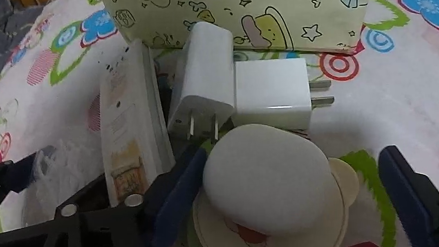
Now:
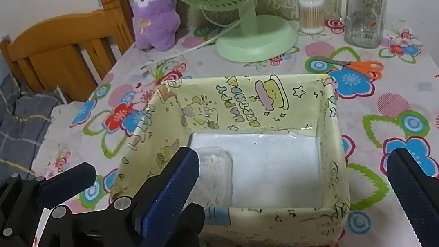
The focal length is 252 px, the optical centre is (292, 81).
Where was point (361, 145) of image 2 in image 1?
out of view
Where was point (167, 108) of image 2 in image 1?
out of view
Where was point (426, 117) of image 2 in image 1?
out of view
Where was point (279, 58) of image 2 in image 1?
out of view
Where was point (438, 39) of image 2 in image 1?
out of view
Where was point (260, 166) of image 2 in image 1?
out of view
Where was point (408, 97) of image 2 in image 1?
out of view
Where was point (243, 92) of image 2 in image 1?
out of view
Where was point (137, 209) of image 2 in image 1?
on the gripper
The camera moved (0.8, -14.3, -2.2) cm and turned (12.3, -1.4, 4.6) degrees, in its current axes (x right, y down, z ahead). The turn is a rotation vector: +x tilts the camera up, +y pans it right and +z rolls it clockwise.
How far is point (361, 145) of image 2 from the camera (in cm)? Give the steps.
In image 1: out of view, so can't triangulate
Estimated depth ≈ 30.4 cm
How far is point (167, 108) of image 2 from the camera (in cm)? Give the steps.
In image 1: out of view, so can't triangulate
Estimated depth ≈ 26.7 cm
